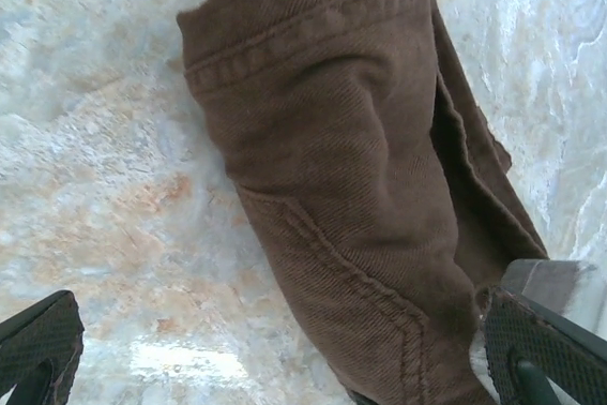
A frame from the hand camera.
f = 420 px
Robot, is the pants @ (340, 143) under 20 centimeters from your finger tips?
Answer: Yes.
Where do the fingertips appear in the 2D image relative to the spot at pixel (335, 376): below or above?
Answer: Above.
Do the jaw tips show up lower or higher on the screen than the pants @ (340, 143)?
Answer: Lower.
